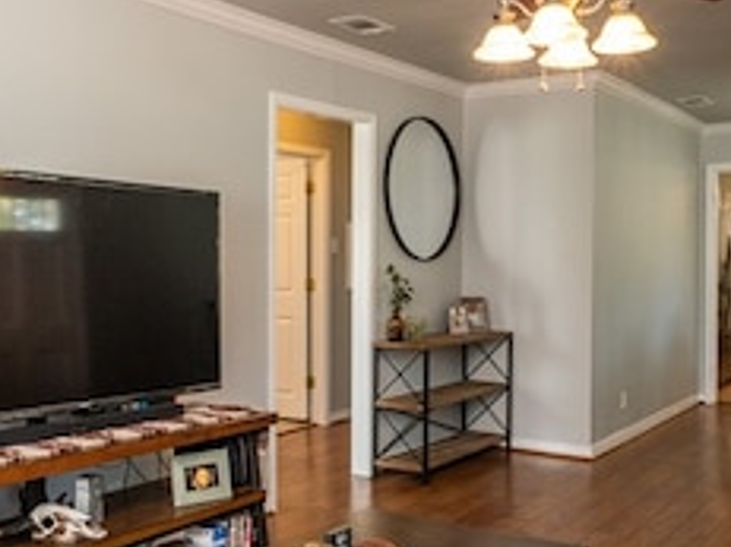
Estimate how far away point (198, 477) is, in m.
3.590
